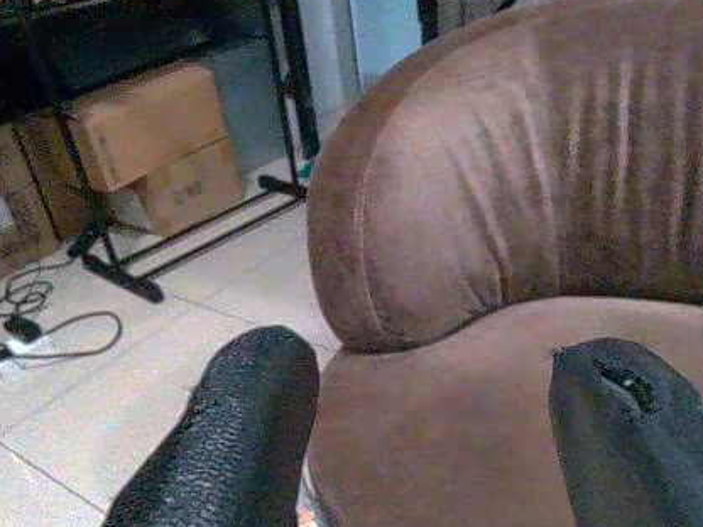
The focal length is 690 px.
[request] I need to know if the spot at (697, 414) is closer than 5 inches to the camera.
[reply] Yes.
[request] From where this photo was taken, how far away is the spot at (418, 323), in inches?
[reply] About 33.3 inches.
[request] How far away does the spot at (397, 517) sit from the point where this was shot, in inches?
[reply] About 24.8 inches.
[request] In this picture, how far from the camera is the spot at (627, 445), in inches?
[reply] About 2.8 inches.
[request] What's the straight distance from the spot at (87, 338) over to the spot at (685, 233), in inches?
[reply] About 55.7 inches.
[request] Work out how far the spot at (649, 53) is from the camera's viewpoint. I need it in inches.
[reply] About 33.1 inches.
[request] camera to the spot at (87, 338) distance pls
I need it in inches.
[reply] About 68.3 inches.
